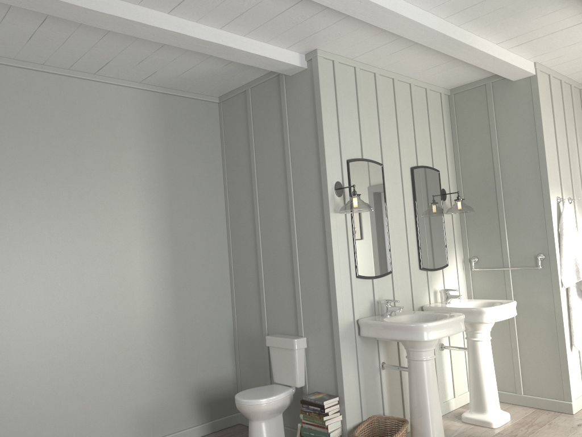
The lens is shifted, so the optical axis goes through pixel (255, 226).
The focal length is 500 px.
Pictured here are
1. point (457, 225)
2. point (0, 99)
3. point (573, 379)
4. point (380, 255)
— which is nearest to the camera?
point (0, 99)

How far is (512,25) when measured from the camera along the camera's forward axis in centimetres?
331

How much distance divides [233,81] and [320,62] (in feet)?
2.66

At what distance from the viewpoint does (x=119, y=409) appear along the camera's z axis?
3.55 m

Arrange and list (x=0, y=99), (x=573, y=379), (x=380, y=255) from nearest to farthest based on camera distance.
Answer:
(x=0, y=99), (x=380, y=255), (x=573, y=379)

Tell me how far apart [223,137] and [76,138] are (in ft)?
4.18

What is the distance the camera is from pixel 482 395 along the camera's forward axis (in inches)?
150

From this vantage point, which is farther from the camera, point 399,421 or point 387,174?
point 387,174

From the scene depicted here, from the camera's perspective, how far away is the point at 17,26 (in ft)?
9.43

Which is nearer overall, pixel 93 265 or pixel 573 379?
pixel 93 265

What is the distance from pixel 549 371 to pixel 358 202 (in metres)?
2.22

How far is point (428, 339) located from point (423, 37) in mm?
1894

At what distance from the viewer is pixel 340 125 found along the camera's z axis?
3.56 meters

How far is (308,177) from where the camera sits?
3.57 m

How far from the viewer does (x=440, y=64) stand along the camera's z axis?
3937 millimetres

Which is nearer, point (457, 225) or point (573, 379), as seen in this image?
point (573, 379)

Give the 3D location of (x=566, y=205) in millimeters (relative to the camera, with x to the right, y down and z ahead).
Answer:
(2492, -170, 4031)

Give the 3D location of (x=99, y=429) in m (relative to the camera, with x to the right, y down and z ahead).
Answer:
(-1.07, 1.40, 3.45)

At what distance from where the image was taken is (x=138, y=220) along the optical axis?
3787 millimetres

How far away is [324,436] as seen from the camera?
325cm

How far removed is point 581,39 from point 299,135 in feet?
7.08

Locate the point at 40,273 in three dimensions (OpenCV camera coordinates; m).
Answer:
(-1.41, 0.31, 3.30)

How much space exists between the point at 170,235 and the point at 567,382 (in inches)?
130
